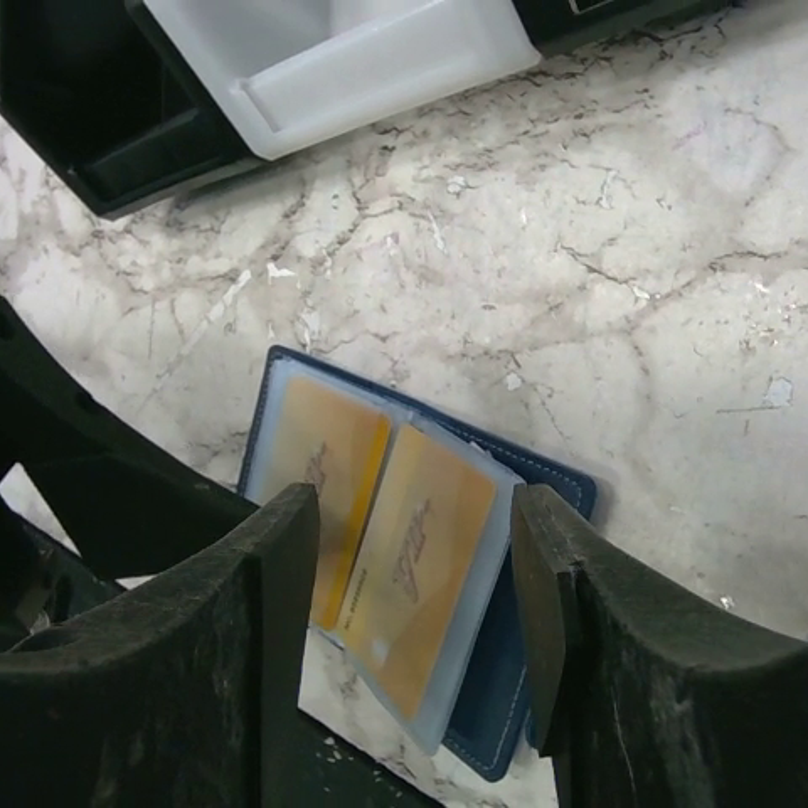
From the camera's view, does the card holder at pixel 490,706 sit left or right of the gripper? Answer: Right
Is the gold card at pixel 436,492 more than 5 in from the gripper's fingertips in a straight line? Answer: No
Does the gold card need to move down or up in the image so that it reaches the card holder at pixel 490,706? Answer: Down
